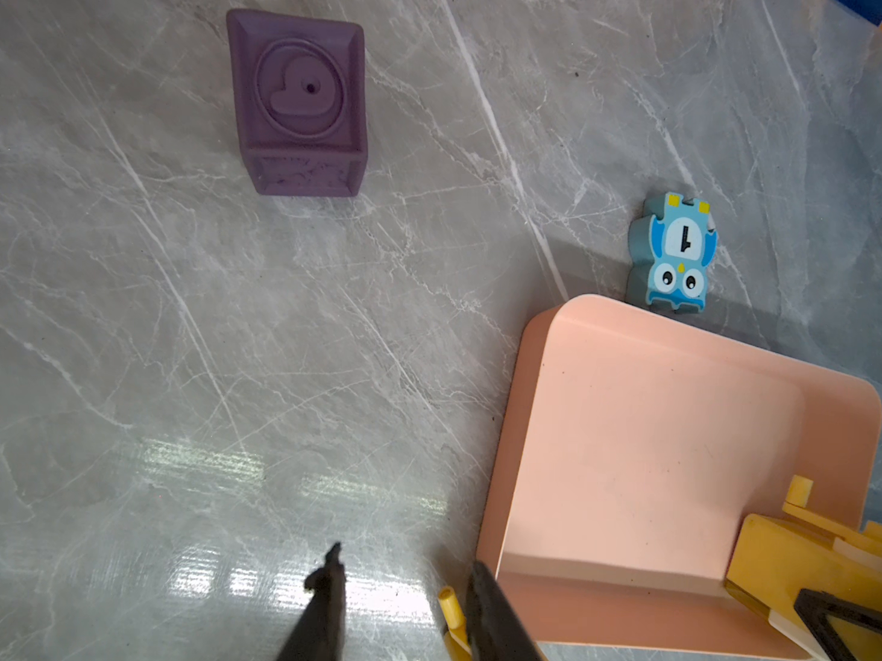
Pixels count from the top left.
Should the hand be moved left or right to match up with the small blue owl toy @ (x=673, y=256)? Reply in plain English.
Right!
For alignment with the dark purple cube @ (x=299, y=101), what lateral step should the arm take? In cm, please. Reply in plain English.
Probably 5cm to the left.
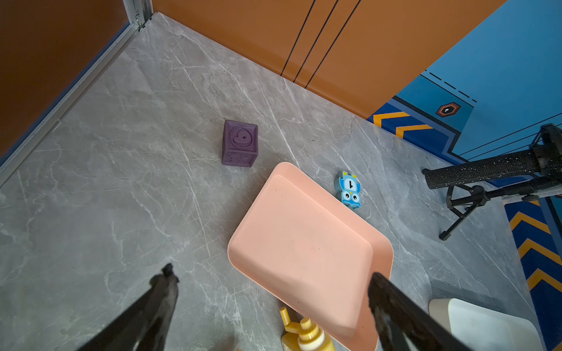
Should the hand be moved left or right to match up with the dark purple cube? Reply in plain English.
Left!
